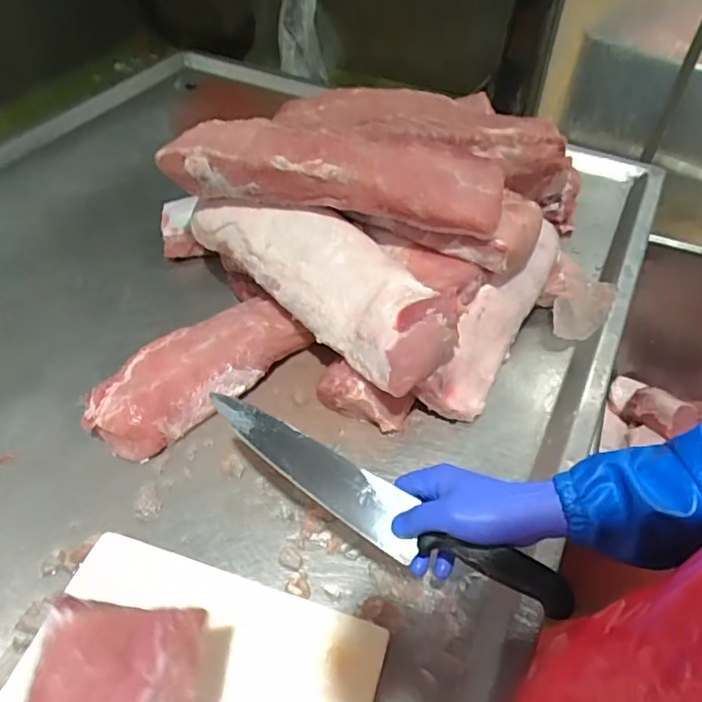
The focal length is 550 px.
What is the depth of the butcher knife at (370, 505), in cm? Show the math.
Edge pixels: (217, 411), (574, 608)
Physical size across the line of sight ~ 36.5 cm
Size in the image = sqrt((574 - 217)**2 + (608 - 411)**2) = 408 px
Depth = focal length * physical size / size in the image = 550 * 36.5 / 408 = 49.2 cm
